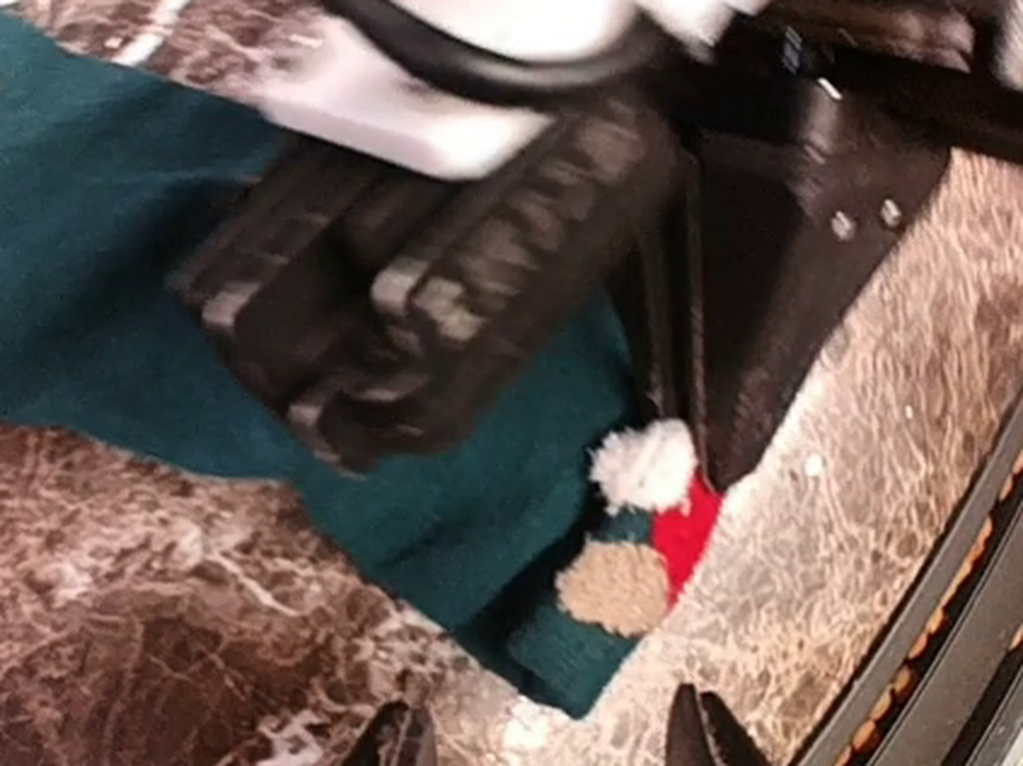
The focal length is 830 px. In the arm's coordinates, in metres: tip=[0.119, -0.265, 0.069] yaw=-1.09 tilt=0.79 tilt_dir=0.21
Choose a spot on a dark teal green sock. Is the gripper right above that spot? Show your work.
Dark teal green sock: at (71, 267)
Spot straight below the gripper: (461, 668)
Offset right in the picture ≈ -0.081 m
Offset up in the picture ≈ 0.075 m
Picture right, in the arm's axes = (cos(yaw), sin(yaw)) = (cos(-1.09), sin(-1.09)) = (0.462, -0.887)
Picture up, in the arm's axes = (-sin(yaw), cos(yaw)) = (0.887, 0.462)
Move = offset right × picture right + offset up × picture up = -0.081 × (0.462, -0.887) + 0.075 × (0.887, 0.462) = (0.029, 0.106) m
Target = tip + move = (0.119, -0.265) + (0.029, 0.106) = (0.148, -0.159) m
Distance to move = √(0.029² + 0.106²) = 0.110 m
Lined up (within 0.02 m)? 0.110 ≥ 0.02, so no
